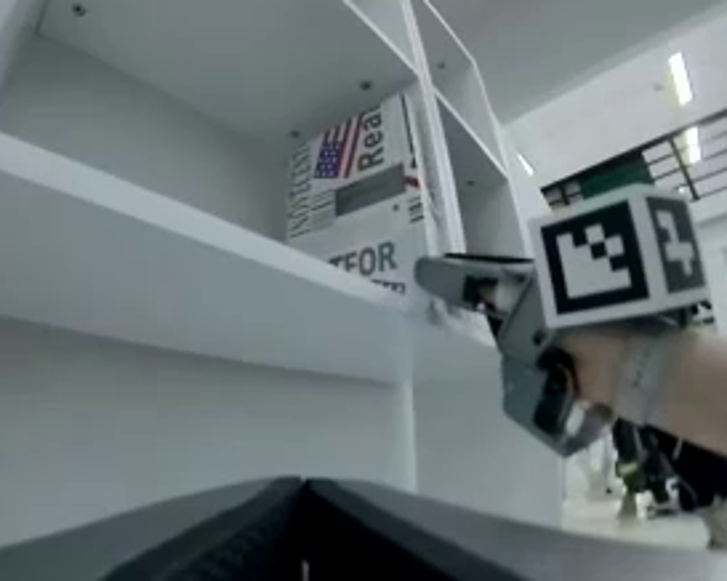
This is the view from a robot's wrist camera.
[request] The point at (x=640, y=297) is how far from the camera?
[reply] 0.187 m or so.
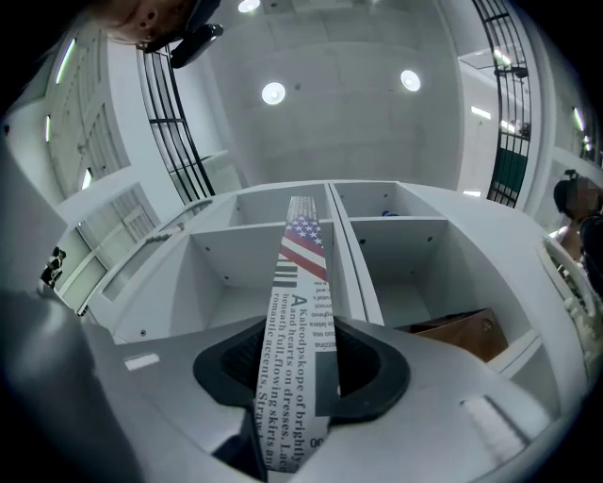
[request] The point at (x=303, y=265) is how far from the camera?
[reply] 0.113 m or so.
